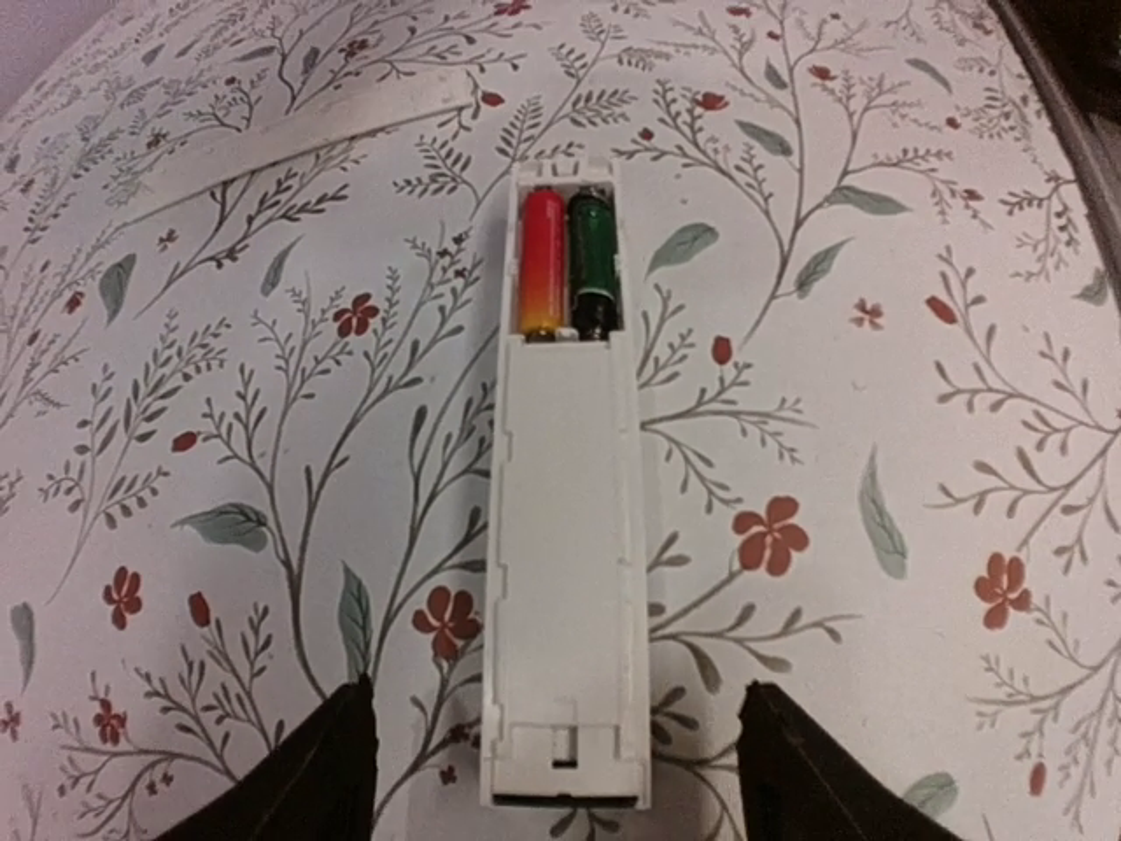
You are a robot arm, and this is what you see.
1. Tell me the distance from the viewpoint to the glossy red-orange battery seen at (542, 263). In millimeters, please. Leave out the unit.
134
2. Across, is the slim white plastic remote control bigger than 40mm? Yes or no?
no
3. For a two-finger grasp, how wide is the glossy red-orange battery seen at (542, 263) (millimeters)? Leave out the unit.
11
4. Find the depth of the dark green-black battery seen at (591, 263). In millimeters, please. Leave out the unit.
133
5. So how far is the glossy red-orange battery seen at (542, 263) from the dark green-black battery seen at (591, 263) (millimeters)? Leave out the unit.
11
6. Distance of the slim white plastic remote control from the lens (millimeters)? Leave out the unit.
103
